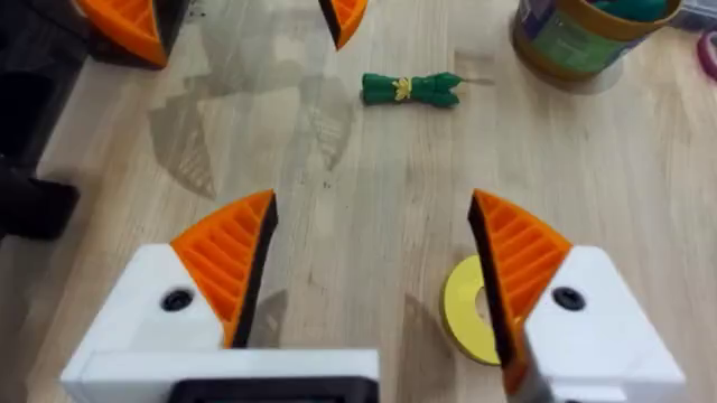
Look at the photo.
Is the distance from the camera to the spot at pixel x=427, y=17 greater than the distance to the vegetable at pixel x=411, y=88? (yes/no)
yes
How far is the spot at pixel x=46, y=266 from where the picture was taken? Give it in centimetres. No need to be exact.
about 31 centimetres
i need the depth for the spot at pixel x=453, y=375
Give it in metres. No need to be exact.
about 0.32 metres
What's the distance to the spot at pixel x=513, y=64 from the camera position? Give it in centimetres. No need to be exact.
about 47 centimetres
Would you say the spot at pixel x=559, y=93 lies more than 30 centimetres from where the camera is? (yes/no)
yes
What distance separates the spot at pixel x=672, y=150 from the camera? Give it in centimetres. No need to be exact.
about 45 centimetres
